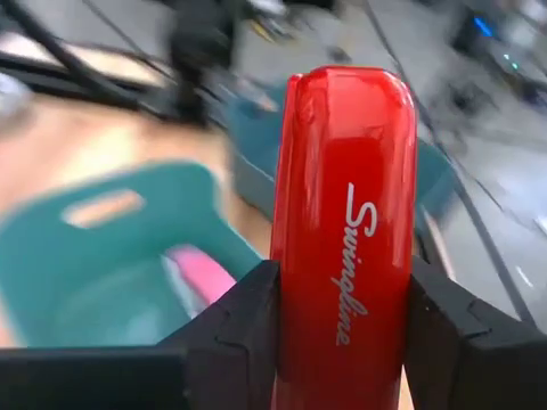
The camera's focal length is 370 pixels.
**Question:** For this image, determine the depth of the spot at pixel (470, 301). Tell me briefly.
**Answer:** 7.2 cm.

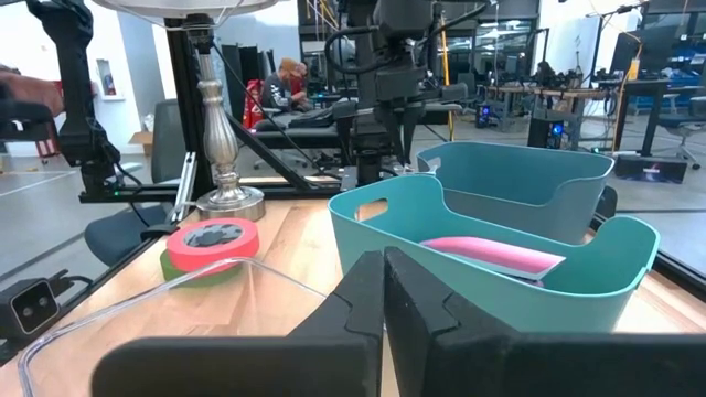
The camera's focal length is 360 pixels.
**Question:** For this image, determine the depth of the spot at pixel (242, 139). Tell me briefly.
**Answer:** 73.1 cm.

